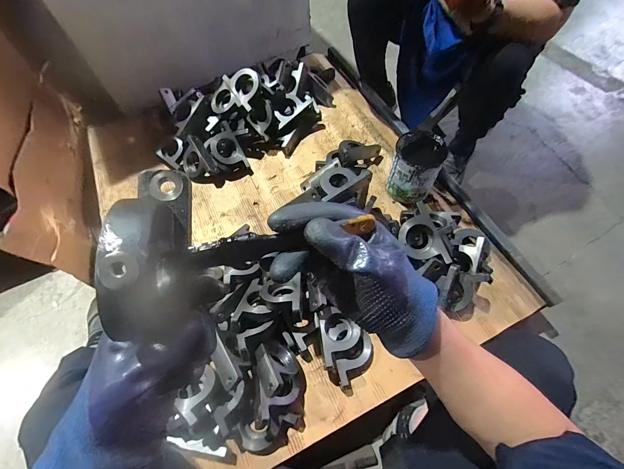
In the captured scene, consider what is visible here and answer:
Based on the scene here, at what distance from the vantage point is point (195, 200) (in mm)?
881

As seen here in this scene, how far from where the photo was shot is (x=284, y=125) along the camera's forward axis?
944 millimetres

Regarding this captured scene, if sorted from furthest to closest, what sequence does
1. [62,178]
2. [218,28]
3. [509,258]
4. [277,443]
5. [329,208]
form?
[218,28] → [62,178] → [509,258] → [277,443] → [329,208]

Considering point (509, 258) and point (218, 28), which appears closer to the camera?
point (509, 258)

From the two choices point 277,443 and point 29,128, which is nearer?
point 277,443

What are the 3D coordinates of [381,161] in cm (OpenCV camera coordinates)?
(23.0, -24.1, 97.3)

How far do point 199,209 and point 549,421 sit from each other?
844 millimetres

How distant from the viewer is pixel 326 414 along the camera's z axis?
0.61 metres

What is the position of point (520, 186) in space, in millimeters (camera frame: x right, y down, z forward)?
(824, -188, 1166)

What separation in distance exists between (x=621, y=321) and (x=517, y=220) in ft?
1.24

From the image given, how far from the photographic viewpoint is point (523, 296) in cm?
73.1

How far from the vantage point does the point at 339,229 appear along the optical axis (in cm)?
23.1

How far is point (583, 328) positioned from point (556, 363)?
67.3 centimetres

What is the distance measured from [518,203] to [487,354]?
0.87m

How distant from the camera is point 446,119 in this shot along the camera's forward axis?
1.12 meters

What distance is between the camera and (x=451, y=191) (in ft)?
2.91

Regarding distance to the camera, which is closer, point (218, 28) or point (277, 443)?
point (277, 443)

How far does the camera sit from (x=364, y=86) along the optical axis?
110.5 cm

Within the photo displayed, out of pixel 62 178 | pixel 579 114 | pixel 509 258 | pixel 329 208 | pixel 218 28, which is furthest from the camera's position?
pixel 579 114

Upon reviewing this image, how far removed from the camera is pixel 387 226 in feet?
2.31

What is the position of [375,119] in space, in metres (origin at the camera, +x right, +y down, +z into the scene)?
(0.222, -0.397, 1.026)

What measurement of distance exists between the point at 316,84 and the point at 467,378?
103.4 centimetres

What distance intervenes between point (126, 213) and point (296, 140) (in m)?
0.85
